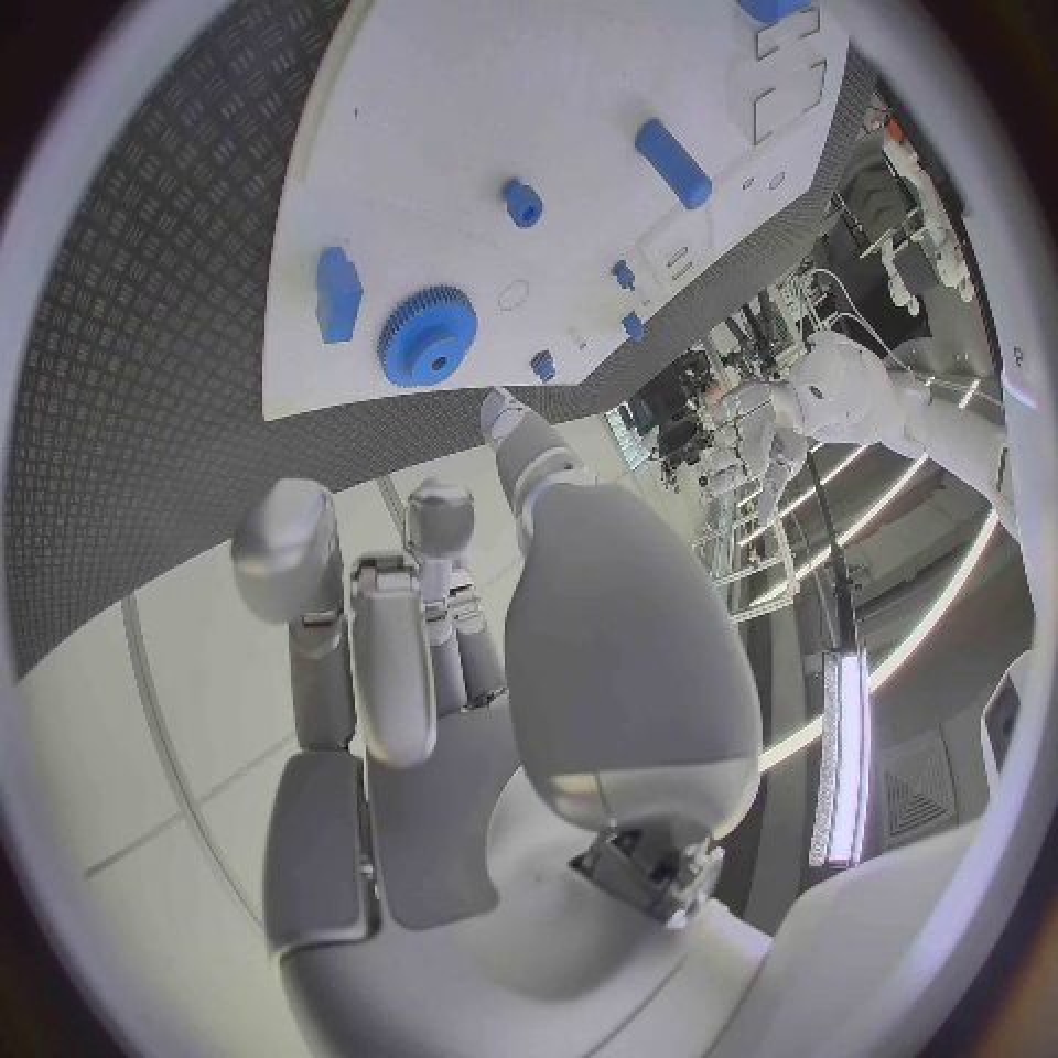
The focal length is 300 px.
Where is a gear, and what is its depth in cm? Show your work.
Location: (428, 336)
Edge pixels: (387, 378), (466, 299)
Span in the image = √((466 - 387)² + (378 - 299)²) = 112 px
Physical span ≈ 5.8 cm
Depth = focal length · physical span / span in the image = 300 · 5.8 / 112 = 15.5 cm
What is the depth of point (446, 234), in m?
0.109
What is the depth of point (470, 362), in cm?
22.4
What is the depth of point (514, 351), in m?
0.245
